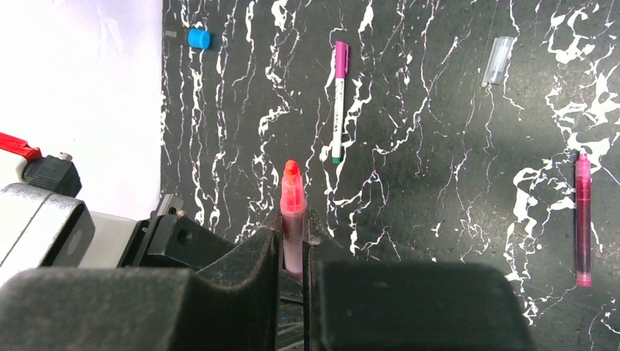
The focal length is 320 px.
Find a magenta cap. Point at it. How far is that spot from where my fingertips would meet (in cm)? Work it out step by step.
Where the fingertips would meet: at (293, 216), depth: about 14.9 cm
Magenta cap: at (341, 45), depth: about 36.1 cm
Forward = object depth - fingertip depth = 36.1 - 14.9 = 21.2 cm
Right of the fingertips: about 4.3 cm
Down from the fingertips: about -17.0 cm
Straight-line distance = sqrt(forward^2 + right^2 + down^2) = sqrt(21.2^2 + 4.3^2 + (-17.0)^2) = 27.5 cm
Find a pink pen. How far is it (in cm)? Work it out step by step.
Pixel: (582, 171)
Opposite edges: (583, 151), (583, 286)
Apparent size = 286 - 151 = 135 px
True size: about 11.7 cm
Distance = focal length * true size / apparent size = 320 * 11.7 / 135 = 27.7 cm
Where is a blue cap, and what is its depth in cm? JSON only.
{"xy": [199, 36], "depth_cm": 47.7}
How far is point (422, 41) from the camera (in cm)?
32.3
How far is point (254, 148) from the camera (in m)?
0.469
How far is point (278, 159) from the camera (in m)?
0.446
